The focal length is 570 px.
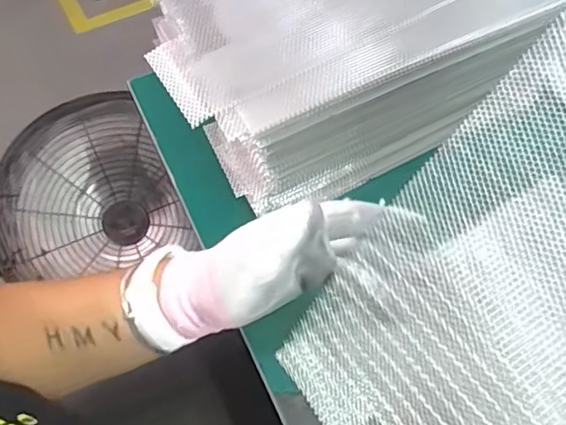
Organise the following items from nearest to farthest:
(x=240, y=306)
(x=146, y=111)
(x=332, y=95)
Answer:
(x=240, y=306) → (x=332, y=95) → (x=146, y=111)

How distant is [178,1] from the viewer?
0.496 m

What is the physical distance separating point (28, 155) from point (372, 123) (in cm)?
72.9

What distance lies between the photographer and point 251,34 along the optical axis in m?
0.487

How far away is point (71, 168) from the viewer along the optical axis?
1.025 meters

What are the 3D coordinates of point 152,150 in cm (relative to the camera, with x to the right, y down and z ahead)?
(-23.5, -11.4, 103.5)

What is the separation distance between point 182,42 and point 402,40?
0.188 metres

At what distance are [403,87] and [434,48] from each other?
42mm

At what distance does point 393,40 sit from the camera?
18.54 inches

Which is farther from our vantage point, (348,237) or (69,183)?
(69,183)

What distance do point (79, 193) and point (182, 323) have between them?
726 millimetres

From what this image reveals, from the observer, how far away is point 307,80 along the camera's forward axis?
1.478 ft

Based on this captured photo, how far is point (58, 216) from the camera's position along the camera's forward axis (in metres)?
1.016

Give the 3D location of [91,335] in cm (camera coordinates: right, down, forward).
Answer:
(-12.4, 7.9, 38.5)

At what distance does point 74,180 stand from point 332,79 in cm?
71.0

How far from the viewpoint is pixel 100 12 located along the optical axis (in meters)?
1.689

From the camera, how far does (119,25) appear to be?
1700mm

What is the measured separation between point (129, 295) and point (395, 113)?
0.907 feet

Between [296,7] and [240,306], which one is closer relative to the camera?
[240,306]

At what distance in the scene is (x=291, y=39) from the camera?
0.479m

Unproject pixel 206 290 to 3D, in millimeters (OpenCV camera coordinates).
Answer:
(-47, 47, 357)

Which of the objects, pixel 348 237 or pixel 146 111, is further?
pixel 146 111

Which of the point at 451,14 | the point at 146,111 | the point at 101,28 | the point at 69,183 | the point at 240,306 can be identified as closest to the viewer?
the point at 240,306
